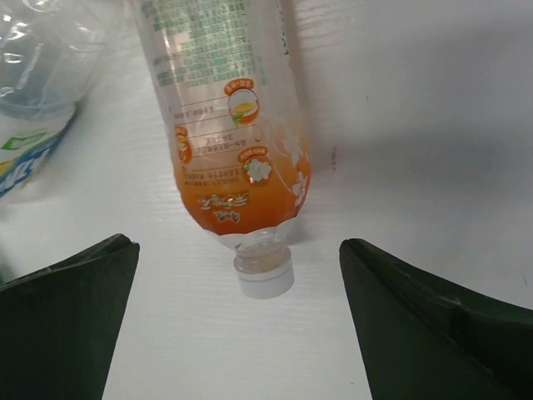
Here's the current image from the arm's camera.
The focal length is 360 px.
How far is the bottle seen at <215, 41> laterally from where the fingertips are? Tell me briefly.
Looks like 8 mm to the left.
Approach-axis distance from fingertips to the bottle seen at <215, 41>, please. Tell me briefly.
Estimated 49 mm.
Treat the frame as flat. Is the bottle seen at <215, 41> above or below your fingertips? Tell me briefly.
The bottle seen at <215, 41> appears above the fingertips in the frame.
